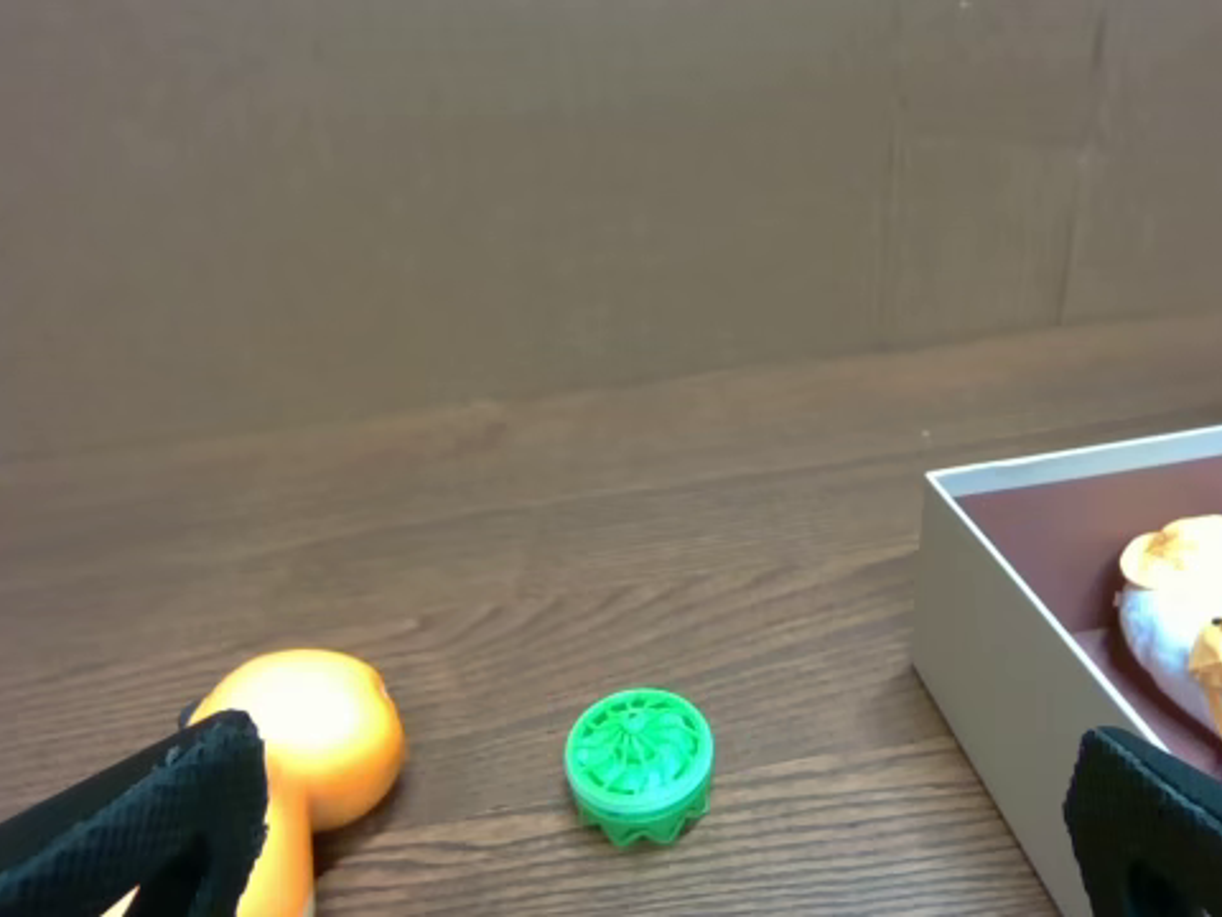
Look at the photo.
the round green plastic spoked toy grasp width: 1.9 inches
